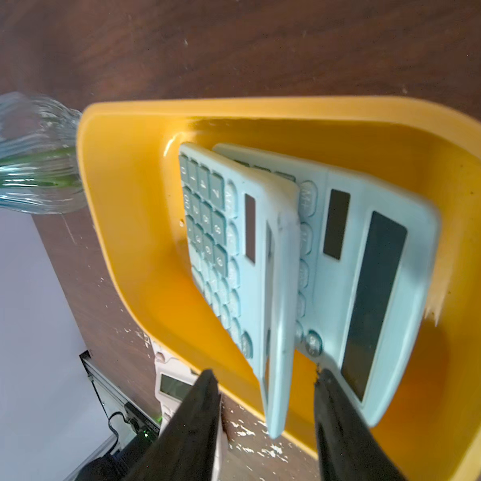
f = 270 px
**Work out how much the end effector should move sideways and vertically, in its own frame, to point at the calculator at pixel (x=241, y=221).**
1.1cm left, then 3.4cm up

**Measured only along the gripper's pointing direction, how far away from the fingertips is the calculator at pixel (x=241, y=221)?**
6.0cm

